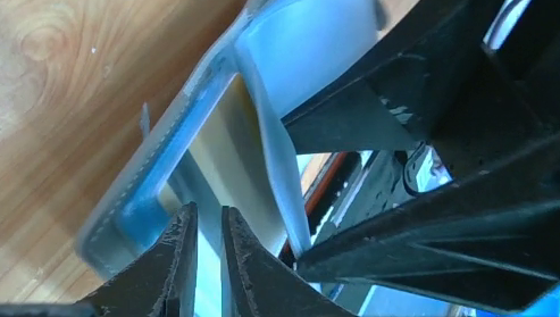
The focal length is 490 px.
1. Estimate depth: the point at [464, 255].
Around 163mm
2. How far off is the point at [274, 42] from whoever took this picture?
Around 183mm
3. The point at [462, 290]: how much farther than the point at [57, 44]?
Around 34mm
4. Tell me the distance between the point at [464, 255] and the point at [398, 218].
Around 26mm
